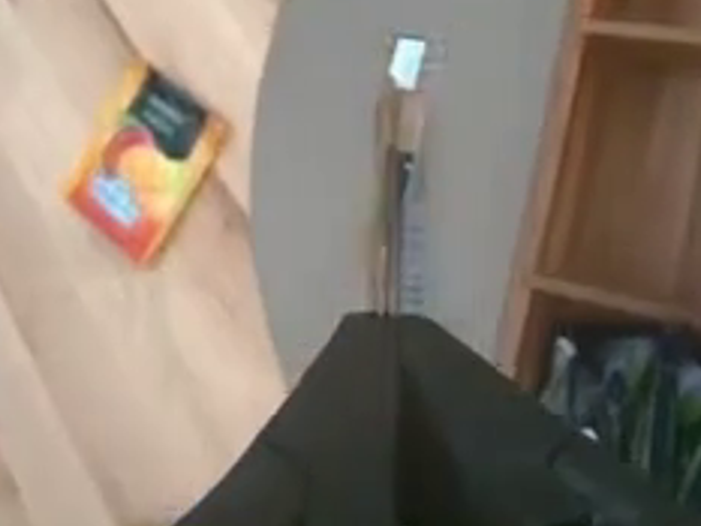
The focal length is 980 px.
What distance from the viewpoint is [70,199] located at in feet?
1.472

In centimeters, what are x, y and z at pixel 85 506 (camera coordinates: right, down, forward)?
(-12.1, 11.0, 44.4)

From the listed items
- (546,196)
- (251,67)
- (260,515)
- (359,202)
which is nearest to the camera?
(260,515)

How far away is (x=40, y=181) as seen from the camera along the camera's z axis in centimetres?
46.4

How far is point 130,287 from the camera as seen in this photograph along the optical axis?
0.434 meters

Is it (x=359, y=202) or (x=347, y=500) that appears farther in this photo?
(x=359, y=202)

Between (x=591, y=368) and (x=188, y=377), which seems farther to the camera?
(x=188, y=377)

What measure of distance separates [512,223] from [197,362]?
0.494 feet

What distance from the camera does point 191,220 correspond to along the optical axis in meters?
0.419

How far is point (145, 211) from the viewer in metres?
0.425

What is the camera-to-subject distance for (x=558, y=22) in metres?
0.340

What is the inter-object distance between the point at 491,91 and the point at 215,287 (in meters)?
0.143

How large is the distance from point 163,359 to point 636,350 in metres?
0.217

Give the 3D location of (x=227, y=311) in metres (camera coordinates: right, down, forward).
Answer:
(-0.052, 0.020, 0.409)

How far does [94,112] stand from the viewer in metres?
0.449

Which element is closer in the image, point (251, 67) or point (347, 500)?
point (347, 500)

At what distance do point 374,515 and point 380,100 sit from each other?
31.7 centimetres

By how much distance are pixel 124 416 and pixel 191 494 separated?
0.158ft

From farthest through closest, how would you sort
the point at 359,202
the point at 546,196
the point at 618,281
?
the point at 359,202, the point at 618,281, the point at 546,196

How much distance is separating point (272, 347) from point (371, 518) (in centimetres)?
33.5

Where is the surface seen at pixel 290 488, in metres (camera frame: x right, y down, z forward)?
(-0.004, 0.015, 0.067)

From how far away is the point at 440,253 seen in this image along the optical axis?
0.361 m

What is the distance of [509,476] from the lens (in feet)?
0.233
